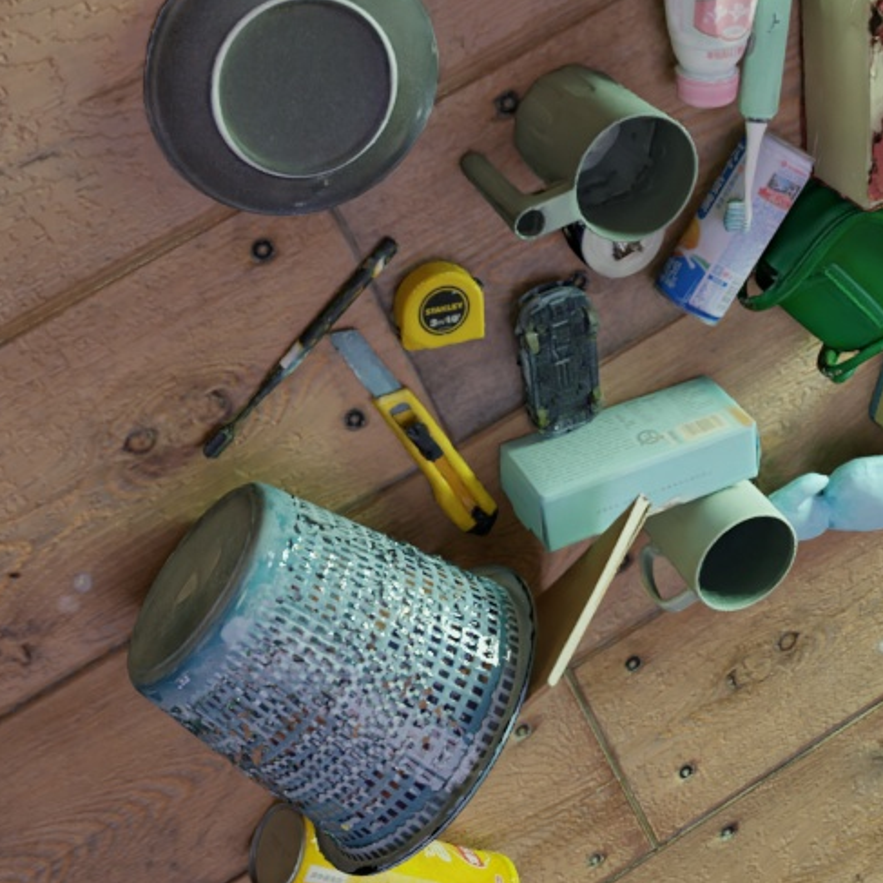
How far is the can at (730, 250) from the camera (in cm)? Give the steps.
Edges: (783, 140), (680, 309)
Physical size ≈ 13.6 cm
Apparent size = √((783 - 680)² + (309 - 140)²) = 198 px
Focal length ≈ 1660 px
Distance from the camera = focal length × physical size / apparent size = 1660 × 13.6 / 198 = 114.0 cm
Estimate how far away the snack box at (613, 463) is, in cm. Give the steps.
Edges: (511, 504), (752, 417)
Physical size ≈ 18.3 cm
Apparent size = √((752 - 511)² + (504 - 417)²) = 256 px
Distance from the camera = focal length × physical size / apparent size = 1660 × 18.3 / 256 = 118.7 cm
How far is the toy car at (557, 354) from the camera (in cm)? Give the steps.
Edges: (549, 281), (572, 430)
Physical size ≈ 10.5 cm
Apparent size = √((572 - 549)² + (430 - 281)²) = 151 px
Distance from the camera = focal length × physical size / apparent size = 1660 × 10.5 / 151 = 115.4 cm
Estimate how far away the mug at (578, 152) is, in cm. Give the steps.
Edges: (460, 159), (698, 159)
Physical size ≈ 14.9 cm
Apparent size = 698 - 460 = 238 px
Distance from the camera = focal length × physical size / apparent size = 1660 × 14.9 / 238 = 103.9 cm
